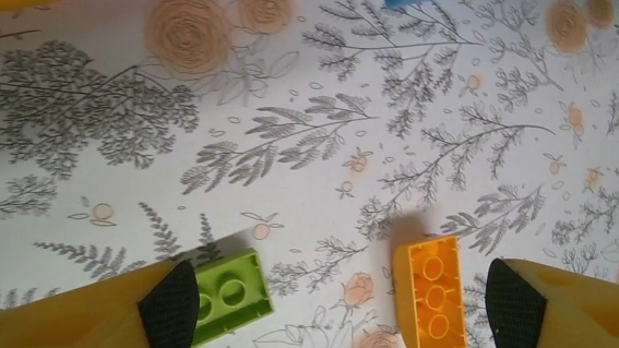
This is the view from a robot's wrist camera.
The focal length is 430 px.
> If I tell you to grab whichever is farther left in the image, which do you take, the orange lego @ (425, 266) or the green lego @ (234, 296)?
the green lego
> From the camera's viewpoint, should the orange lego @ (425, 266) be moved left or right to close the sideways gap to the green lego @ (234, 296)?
left
